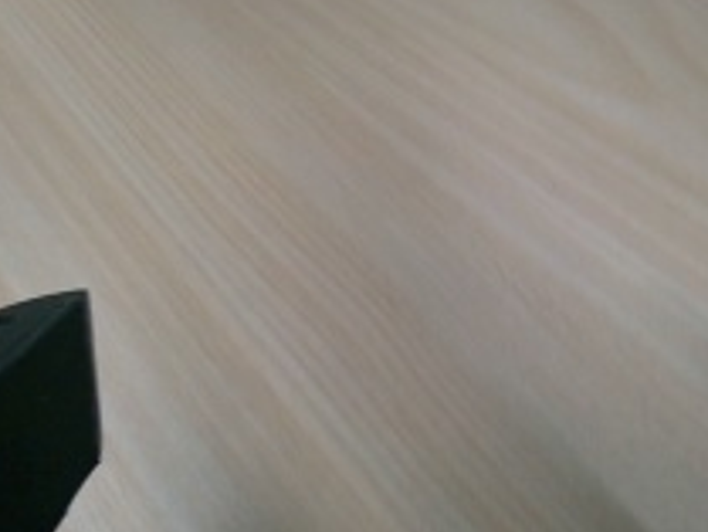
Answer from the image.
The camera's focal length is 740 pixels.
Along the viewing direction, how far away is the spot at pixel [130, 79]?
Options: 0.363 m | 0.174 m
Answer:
0.174 m
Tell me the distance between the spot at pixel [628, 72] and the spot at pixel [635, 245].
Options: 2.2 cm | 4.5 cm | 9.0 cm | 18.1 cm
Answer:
4.5 cm
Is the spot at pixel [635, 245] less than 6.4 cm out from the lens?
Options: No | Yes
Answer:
No
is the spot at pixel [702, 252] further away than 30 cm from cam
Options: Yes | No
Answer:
No
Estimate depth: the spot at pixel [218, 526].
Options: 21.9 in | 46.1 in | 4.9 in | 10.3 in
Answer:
4.9 in
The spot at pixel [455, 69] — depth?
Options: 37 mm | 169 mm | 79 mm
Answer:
169 mm
